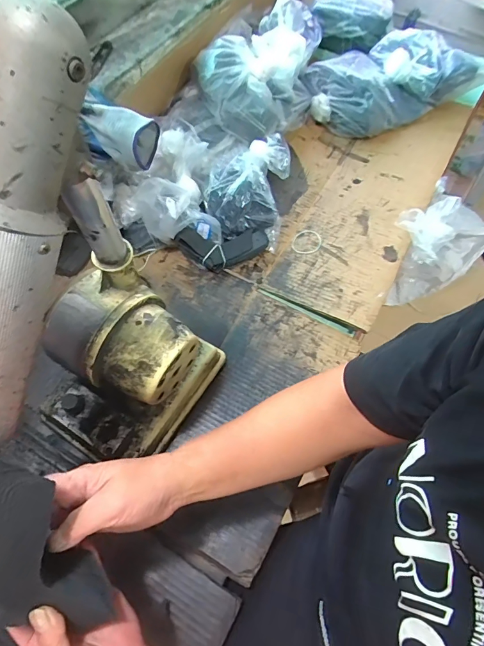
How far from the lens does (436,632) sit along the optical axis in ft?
0.815

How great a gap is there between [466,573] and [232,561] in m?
0.305

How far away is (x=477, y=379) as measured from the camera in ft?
0.824

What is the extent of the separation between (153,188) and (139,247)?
0.125 meters

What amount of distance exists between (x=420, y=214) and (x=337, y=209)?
14.5cm

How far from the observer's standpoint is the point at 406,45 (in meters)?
0.790

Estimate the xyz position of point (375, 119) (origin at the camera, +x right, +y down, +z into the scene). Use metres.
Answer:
(0.276, -0.420, 0.794)

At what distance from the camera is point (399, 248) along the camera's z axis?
677 mm

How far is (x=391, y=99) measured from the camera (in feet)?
2.642

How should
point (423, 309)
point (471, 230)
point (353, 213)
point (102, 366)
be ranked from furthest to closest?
point (423, 309)
point (471, 230)
point (353, 213)
point (102, 366)

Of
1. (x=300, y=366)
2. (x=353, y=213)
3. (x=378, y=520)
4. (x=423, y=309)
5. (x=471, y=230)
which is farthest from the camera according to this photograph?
(x=423, y=309)

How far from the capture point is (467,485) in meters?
0.253

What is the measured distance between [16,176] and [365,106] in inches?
30.29

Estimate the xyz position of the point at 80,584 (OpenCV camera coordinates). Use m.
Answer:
(-0.132, 0.215, 0.316)

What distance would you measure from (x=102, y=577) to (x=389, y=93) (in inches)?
37.50

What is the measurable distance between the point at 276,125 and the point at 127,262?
1.745 ft

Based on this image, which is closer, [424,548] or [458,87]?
[424,548]

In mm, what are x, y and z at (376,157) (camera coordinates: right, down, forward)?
(277, -342, 793)

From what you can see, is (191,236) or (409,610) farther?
(191,236)

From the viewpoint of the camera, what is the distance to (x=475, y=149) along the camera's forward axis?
169.9cm

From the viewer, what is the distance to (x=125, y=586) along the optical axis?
0.460m

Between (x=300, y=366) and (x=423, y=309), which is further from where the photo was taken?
(x=423, y=309)

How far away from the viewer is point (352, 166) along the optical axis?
0.783 meters
